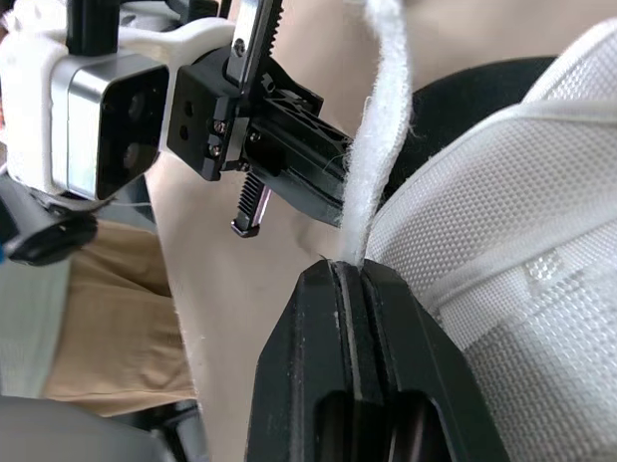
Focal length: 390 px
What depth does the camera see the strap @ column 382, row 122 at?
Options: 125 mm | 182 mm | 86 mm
86 mm
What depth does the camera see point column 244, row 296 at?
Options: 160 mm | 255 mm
255 mm
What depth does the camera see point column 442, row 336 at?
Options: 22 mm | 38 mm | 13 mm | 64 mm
64 mm
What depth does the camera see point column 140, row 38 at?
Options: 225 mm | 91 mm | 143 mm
143 mm
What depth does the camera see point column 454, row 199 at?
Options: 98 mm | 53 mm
98 mm
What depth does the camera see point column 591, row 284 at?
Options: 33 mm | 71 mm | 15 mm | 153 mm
71 mm
